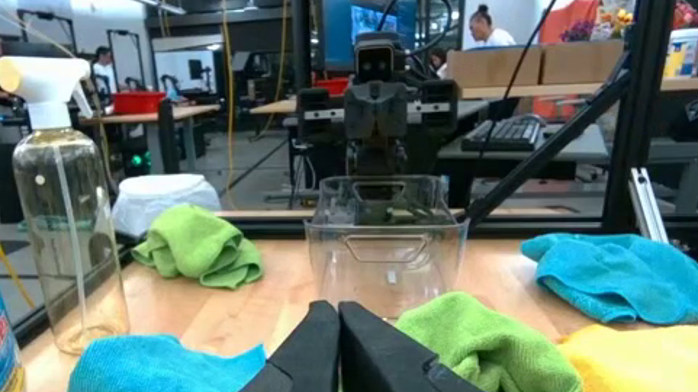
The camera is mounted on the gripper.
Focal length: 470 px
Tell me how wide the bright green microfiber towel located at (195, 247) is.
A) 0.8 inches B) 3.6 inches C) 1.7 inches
B)
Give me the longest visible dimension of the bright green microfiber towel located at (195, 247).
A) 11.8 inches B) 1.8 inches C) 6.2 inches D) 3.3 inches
C)
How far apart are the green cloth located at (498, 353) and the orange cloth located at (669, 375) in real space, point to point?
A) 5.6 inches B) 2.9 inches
A)
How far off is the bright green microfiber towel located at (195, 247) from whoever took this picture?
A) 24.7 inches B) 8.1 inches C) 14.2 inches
A)
